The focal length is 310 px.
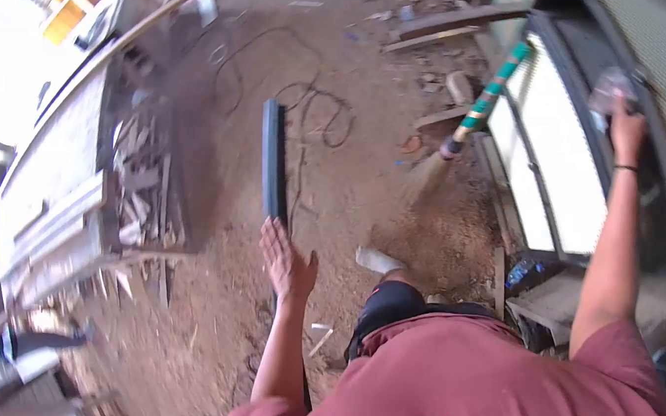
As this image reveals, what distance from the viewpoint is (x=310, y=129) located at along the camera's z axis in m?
1.66

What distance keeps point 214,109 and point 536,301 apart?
81.06 inches

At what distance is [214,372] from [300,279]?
137.9 centimetres

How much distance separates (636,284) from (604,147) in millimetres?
262

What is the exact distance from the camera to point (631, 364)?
6.51 inches

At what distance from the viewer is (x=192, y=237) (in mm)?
1679

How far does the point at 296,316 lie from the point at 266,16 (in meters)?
2.10

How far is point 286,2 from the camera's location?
183.0cm

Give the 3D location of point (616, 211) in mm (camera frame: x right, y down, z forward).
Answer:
(424, 12, 312)

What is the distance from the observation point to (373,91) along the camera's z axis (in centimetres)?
159.3

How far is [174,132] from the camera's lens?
1812 mm

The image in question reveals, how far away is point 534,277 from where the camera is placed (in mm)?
1189

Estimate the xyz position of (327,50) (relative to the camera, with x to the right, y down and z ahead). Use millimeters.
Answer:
(-62, -958, 1691)

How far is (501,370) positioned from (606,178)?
0.42 meters

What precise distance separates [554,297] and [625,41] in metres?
0.94

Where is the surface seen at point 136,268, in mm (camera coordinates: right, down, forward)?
(-1228, 375, 1572)

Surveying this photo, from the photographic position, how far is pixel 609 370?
0.595 feet

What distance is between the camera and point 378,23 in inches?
62.37
